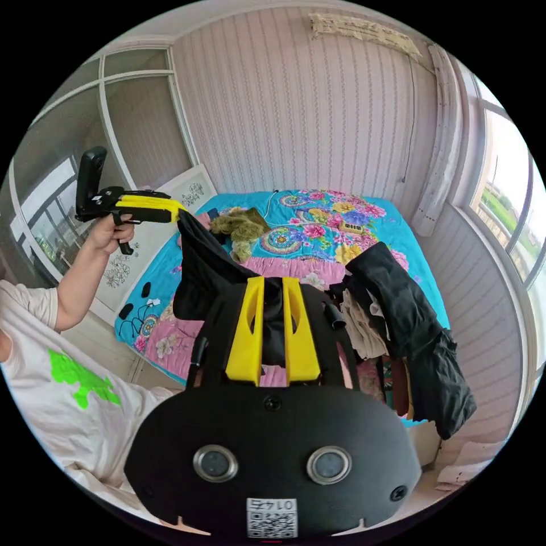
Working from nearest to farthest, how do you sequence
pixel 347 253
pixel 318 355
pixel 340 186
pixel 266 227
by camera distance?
pixel 318 355 → pixel 347 253 → pixel 266 227 → pixel 340 186

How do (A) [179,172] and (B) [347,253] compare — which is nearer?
(B) [347,253]

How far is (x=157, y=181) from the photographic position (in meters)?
1.651

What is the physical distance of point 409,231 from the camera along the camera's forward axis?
1097mm

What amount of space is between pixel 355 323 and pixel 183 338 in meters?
0.871

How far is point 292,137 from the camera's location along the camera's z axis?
127.6 centimetres

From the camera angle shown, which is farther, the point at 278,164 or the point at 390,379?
the point at 278,164

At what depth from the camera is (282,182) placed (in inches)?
67.18

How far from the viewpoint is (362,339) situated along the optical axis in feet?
1.691

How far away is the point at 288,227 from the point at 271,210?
346 millimetres

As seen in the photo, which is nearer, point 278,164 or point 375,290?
point 375,290

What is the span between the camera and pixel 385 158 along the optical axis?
1.132 metres

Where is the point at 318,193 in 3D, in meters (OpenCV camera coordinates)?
(0.541, -0.968, 1.624)

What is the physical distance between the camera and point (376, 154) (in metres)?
1.139

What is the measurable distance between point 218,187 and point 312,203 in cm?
128.3

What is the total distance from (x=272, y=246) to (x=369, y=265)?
0.759 meters

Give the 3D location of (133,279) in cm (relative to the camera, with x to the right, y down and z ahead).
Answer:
(-115.6, 0.9, 104.3)

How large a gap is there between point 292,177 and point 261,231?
0.960m

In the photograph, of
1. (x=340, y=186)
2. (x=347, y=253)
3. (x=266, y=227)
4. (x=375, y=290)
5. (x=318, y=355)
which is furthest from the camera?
(x=340, y=186)

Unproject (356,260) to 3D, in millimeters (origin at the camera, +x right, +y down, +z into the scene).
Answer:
(316, -66, 544)

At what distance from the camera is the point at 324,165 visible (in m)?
1.436

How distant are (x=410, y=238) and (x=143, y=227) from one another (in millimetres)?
2322

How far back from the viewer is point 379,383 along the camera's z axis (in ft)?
1.741
